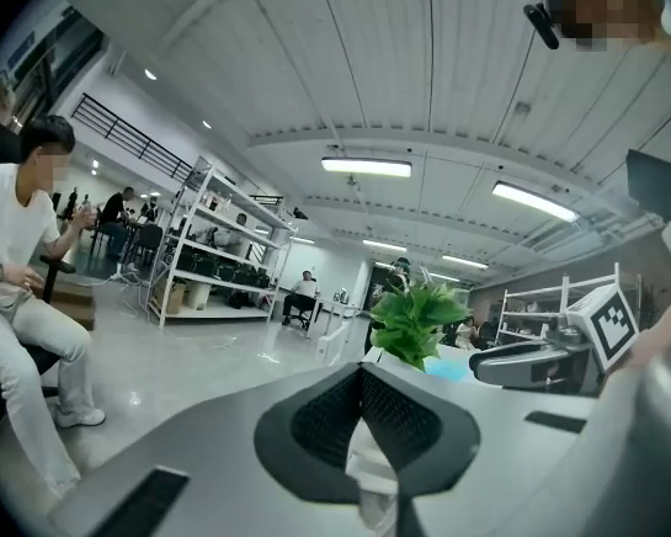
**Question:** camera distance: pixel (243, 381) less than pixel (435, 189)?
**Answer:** Yes

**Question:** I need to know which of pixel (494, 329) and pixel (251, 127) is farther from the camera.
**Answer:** pixel (494, 329)

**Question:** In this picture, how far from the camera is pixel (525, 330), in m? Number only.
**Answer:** 2.61

